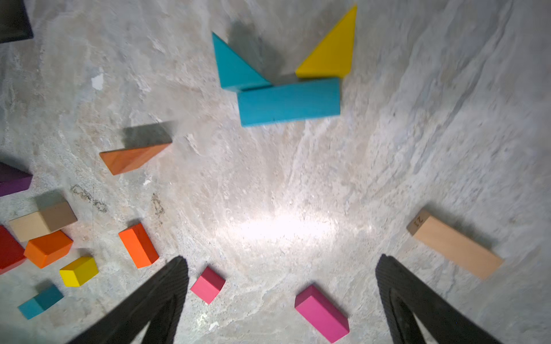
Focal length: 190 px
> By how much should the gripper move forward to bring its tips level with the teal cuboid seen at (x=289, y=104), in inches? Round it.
4 in.
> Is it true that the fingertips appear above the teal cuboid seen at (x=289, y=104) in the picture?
No.
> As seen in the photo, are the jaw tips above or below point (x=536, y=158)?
Below.
